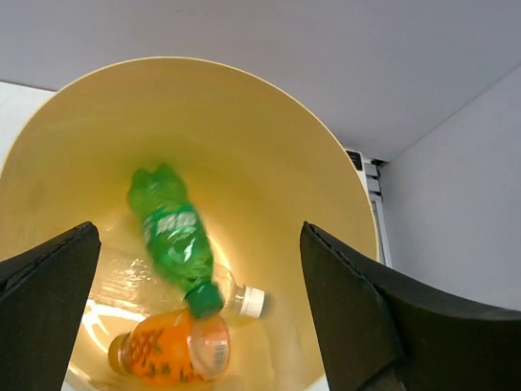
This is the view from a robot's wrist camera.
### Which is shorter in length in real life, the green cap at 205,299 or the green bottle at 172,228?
the green cap

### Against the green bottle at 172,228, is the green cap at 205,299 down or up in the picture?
down

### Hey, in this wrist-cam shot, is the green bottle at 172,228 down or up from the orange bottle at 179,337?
up

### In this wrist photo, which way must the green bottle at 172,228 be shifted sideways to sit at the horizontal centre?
right

